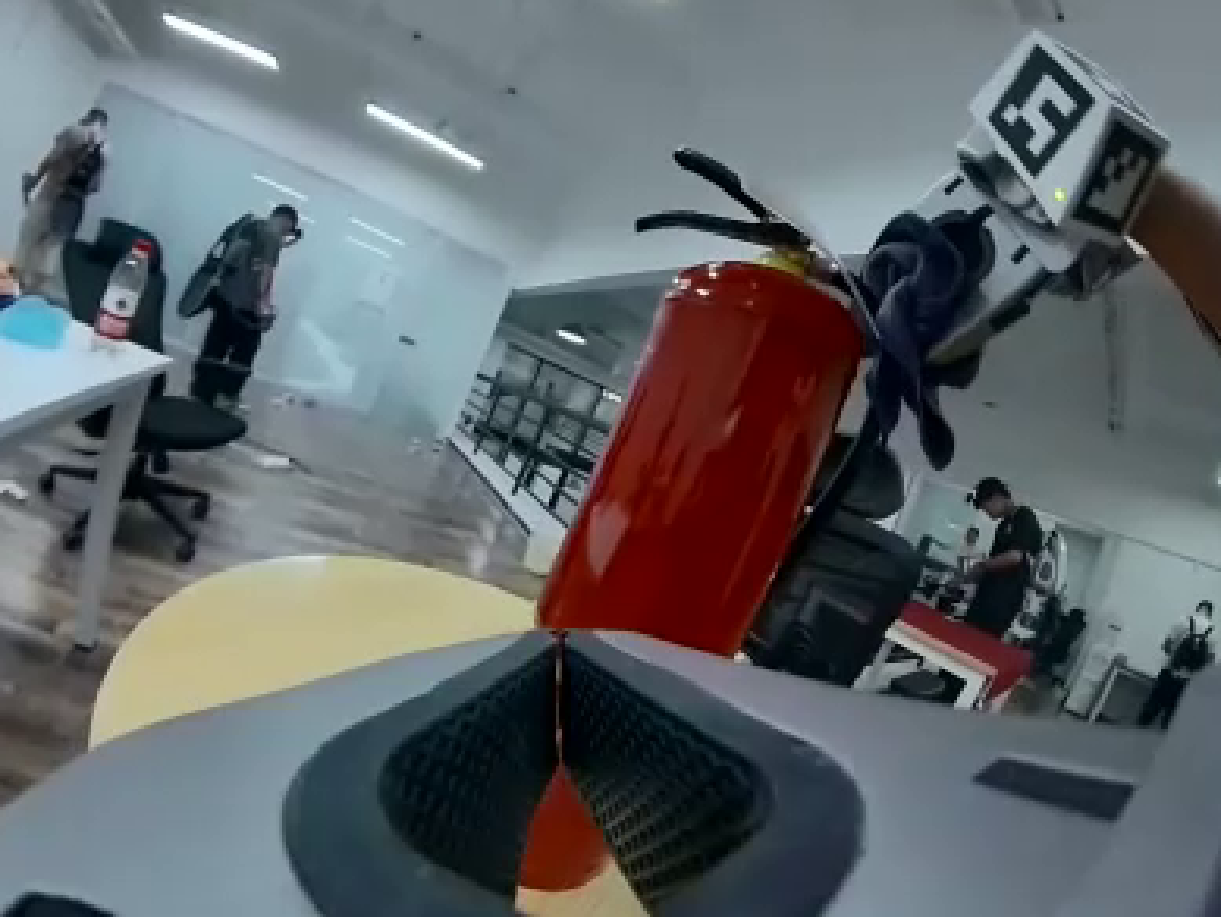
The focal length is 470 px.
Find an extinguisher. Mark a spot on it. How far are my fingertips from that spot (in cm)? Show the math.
Where the fingertips would meet: pixel (586, 618), depth ≈ 11.0 cm
Extinguisher: pixel (710, 444), depth ≈ 24.3 cm
Ahead = object depth - fingertip depth = 24.3 - 11.0 = 13.3 cm
Right of the fingertips ≈ 7.5 cm
Down from the fingertips ≈ -3.0 cm
Straight-line distance = sqrt(ahead^2 + right^2 + down^2) = sqrt(13.3^2 + 7.5^2 + (-3.0)^2) = 15.6 cm
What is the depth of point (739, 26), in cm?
254.2
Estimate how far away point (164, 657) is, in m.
0.288
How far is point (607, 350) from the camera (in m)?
6.042
